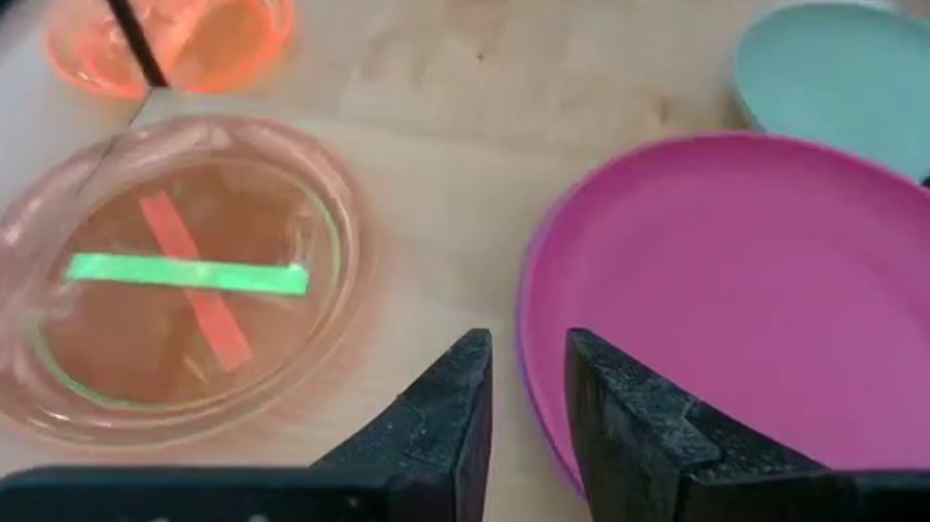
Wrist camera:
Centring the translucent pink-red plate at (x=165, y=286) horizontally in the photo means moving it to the right.
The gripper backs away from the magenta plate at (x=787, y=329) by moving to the left.
